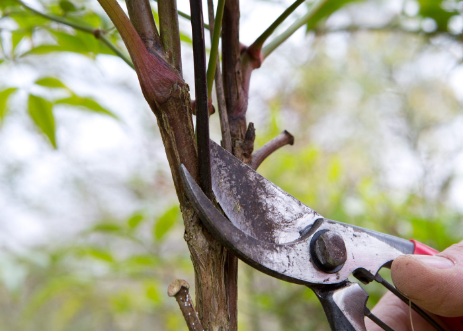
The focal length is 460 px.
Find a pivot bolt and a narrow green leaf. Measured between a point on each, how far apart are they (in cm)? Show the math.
Pivot bolt: pixel (328, 251), depth ≈ 16.5 cm
Narrow green leaf: pixel (85, 104), depth ≈ 24.6 cm
Difference across the image ≈ 13.0 cm
Depth difference = 24.6 − 16.5 = 8.1 cm
Distance = √(difference across the image² + depth difference²) = √(13.0² + 8.1²) = 15.3 cm
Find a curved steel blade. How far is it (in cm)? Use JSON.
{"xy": [291, 252], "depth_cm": 16.1}
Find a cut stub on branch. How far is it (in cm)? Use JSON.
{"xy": [271, 148], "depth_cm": 17.6}
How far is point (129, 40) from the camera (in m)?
0.136
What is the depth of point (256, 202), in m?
0.165
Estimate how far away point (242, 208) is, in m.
0.161
